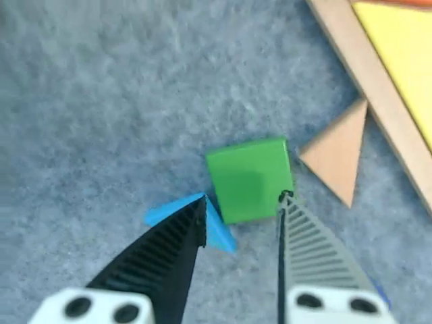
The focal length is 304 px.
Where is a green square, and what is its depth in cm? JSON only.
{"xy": [249, 177], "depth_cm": 13.4}
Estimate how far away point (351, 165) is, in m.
0.13
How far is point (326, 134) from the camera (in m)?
0.13
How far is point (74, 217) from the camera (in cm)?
16.4
